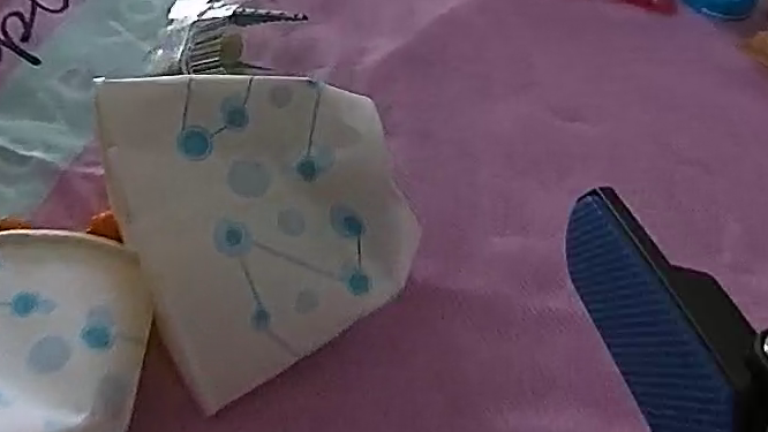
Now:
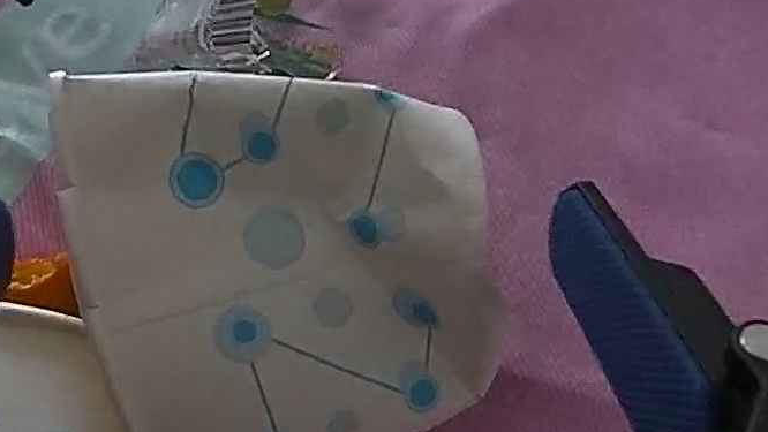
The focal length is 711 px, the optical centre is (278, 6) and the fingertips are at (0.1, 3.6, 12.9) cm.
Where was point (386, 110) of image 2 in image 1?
[315, 89]
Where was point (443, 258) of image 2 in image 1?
[361, 179]
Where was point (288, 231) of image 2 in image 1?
[258, 174]
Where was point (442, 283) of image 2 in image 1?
[363, 199]
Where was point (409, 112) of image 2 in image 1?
[330, 91]
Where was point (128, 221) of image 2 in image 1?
[151, 169]
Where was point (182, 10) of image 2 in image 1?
[166, 52]
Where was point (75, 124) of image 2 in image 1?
[112, 109]
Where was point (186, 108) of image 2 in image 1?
[185, 96]
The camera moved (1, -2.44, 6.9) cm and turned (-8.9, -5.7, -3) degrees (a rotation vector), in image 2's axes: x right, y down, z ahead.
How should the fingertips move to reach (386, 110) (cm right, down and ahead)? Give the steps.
Match in image 1: (315, 89)
Lens distortion: small
Corrected for the turn = (315, 89) rotated by (8.9, 5.7, 3) degrees = (385, -18)
Shift in y = -18 − 110 = -128 px
Pixels from centre = -18 − 6 = -24 px
Depth = (focal length × move down − pixels from centre × move ahead) ÷ shift = (711 × (-2.44) − (-24) × 6.9) ÷ (-128) = (-1734.84 − (-165.6)) ÷ (-128) = -1569.24 ÷ (-128) = 12.3 cm
Right of the camera = (x − centre x) × depth ÷ focal length = (386 − 278) × 12.3 ÷ 711 = 1.9 cm
Down from the camera = (y − centre y) × depth ÷ focal length = (110 − 6) × 12.3 ÷ 711 = 1.8 cm
Offset = (right, down, depth) − fingertips = (1.9, 1.8, 12.3) − (0.1, 3.6, 12.9) = (1.8, -1.8, -0.6) cm
Between the fingers? no
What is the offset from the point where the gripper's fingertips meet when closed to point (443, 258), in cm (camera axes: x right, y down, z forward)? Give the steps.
Match in image 1: (361, 179)
Lens distortion: noticeable, but triangulation still works here
Corrected for the turn = (361, 179) rotated by (8.9, 5.7, 3) degrees = (425, 73)
Shift in y = 73 − 258 = -185 px
Pixels from centre = 73 − 6 = 67 px
Depth = (focal length × move down − pixels from centre × move ahead) ÷ shift = (711 × (-2.44) − 67 × 6.9) ÷ (-185) = (-1734.84 − 462.3) ÷ (-185) = -2197.14 ÷ (-185) = 11.9 cm
Right of the camera ≈ 2.9 cm
Down from the camera ≈ 4.5 cm
Offset = (right, down, depth) − fingertips = (2.9, 4.5, 11.9) − (0.1, 3.6, 12.9) = (2.8, 0.9, -1.0) cm
Between the fingers? maybe
